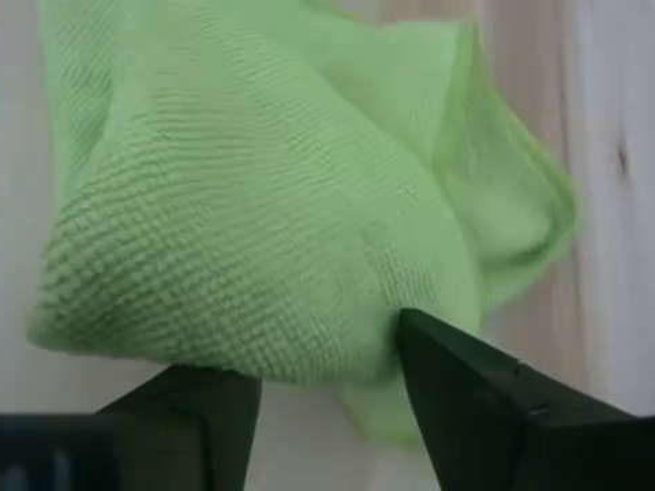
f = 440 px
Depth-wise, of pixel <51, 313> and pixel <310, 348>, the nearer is pixel <51, 313>.
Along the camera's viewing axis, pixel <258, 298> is 8 centimeters out.
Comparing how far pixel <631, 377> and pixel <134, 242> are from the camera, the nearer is pixel <134, 242>.
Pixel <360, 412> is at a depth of 14 centimeters.
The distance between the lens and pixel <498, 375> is 7 centimeters.
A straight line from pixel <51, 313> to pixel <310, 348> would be 5 centimeters long.
